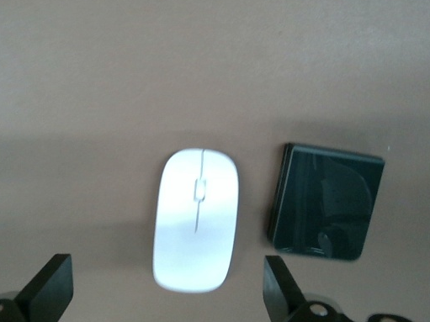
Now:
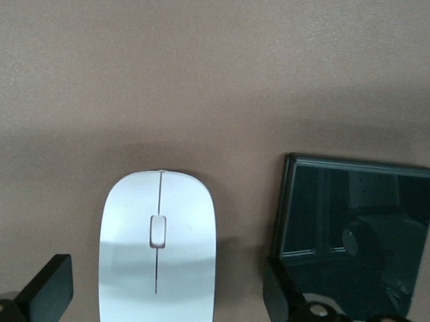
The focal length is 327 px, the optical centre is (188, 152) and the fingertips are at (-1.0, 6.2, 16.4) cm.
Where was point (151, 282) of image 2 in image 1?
[193, 225]
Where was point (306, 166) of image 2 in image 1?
[300, 152]
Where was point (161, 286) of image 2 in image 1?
[199, 228]
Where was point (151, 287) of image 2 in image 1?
[192, 228]
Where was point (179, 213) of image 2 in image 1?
[215, 178]
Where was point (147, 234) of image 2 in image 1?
[192, 192]
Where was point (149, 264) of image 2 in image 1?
[192, 213]
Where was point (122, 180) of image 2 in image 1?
[175, 154]
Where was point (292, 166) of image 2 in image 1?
[290, 151]
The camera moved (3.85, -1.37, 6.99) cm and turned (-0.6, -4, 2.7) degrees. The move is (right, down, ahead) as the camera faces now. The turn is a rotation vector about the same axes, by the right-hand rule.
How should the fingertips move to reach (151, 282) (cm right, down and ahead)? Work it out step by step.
Match in image 1: (193, 225)
Lens distortion: small
Corrected for the turn = (193, 225) rotated by (0.6, 4, -2.7) degrees = (219, 221)
Parallax in x = 219 - 151 = 68 px
Pixels from centre = 219 - 188 = 31 px
Depth = (focal length · move right - pixels from centre · move ahead) / parallax = (327 · 3.85 - 31 · 6.99) / 68 = (1258.95 - 216.69) / 68 = 1042.26 / 68 = 15.3 cm
Right of the camera = (x - centre x) · depth / focal length = (151 - 188) · 15.3 / 327 = -1.7 cm
Down from the camera = (y - centre y) · depth / focal length = (282 - 152) · 15.3 / 327 = 6.1 cm
From the fingertips = (right, down, depth) - fingertips = (-1.7, 6.1, 15.3) - (-1.0, 6.2, 16.4) = (-0.7, -0.1, -1.1) cm
If I closed now, would that point be between the fingertips? yes
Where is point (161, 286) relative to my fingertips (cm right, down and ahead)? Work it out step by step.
Match in image 1: (199, 228)
Lens distortion: small
Corrected for the turn = (199, 228) rotated by (0.6, 4, -2.7) degrees = (225, 224)
Parallax in x = 225 - 161 = 64 px
Pixels from centre = 225 - 188 = 37 px
Depth = (focal length · move right - pixels from centre · move ahead) / parallax = (327 · 3.85 - 37 · 6.99) / 64 = (1258.95 - 258.63) / 64 = 1000.32 / 64 = 15.6 cm
Right of the camera = (x - centre x) · depth / focal length = (161 - 188) · 15.6 / 327 = -1.3 cm
Down from the camera = (y - centre y) · depth / focal length = (286 - 152) · 15.6 / 327 = 6.4 cm
From the fingertips = (right, down, depth) - fingertips = (-1.3, 6.4, 15.6) - (-1.0, 6.2, 16.4) = (-0.3, 0.2, -0.8) cm
If I closed now, would that point be between the fingertips? yes
